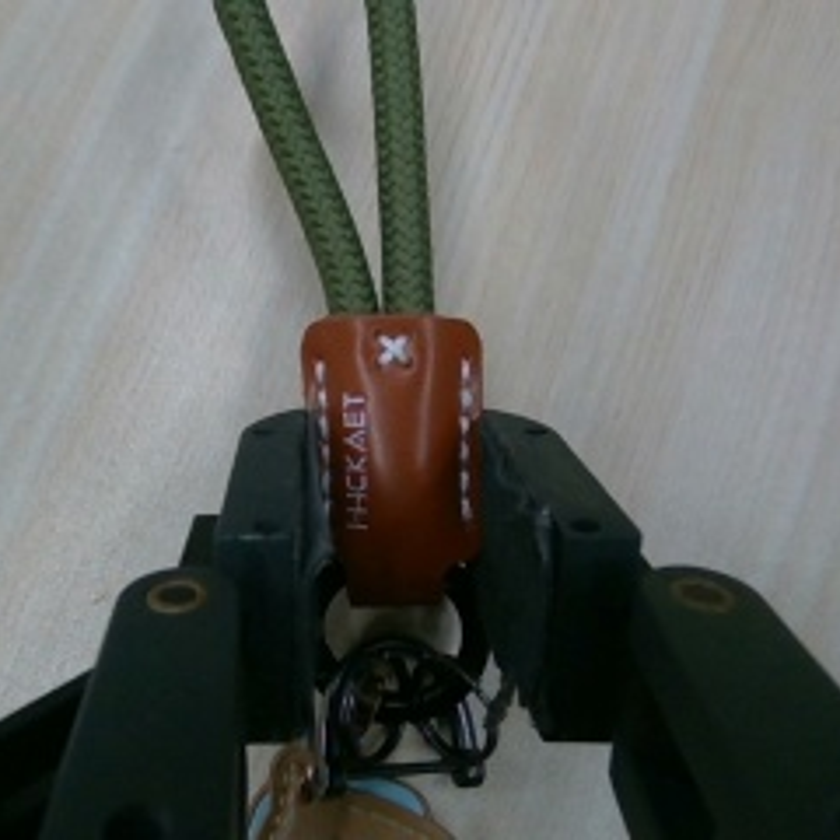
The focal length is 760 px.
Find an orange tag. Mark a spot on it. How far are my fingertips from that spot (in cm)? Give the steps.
Where the fingertips would meet: pixel (397, 470), depth ≈ 11.4 cm
Orange tag: pixel (390, 365), depth ≈ 9.6 cm
Forward = object depth - fingertip depth = 9.6 - 11.4 = -1.8 cm
Right of the fingertips ≈ -0.2 cm
Down from the fingertips ≈ -1.4 cm
Straight-line distance = √(forward² + right² + down²) = √((-1.8)² + (-0.2)² + (-1.4)²) = 2.3 cm
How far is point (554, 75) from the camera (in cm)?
13.6
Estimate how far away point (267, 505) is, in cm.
8.1
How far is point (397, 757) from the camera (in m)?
0.09
